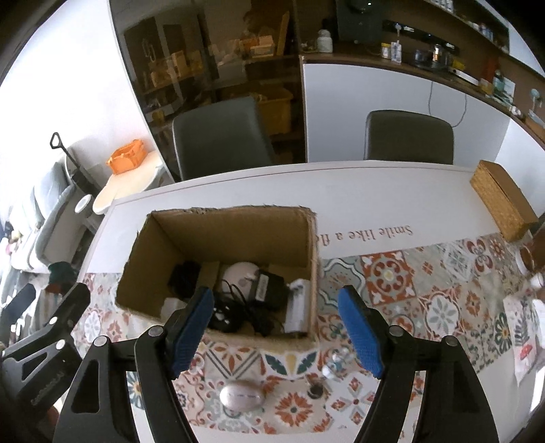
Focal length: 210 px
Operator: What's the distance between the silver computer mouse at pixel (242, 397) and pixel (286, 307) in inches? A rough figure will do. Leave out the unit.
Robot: 6
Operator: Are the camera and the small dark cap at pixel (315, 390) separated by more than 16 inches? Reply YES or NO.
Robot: NO.
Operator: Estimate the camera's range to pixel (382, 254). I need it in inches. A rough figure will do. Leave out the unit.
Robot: 14
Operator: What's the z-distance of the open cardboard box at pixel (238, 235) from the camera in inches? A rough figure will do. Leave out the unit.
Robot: 12
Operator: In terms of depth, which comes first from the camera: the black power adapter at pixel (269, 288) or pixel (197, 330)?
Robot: pixel (197, 330)
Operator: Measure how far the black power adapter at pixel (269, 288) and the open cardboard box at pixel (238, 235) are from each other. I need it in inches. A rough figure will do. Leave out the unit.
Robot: 3
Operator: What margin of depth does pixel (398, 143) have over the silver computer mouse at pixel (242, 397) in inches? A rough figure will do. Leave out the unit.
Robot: 11
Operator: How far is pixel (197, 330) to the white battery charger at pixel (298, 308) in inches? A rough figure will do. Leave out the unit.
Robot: 8
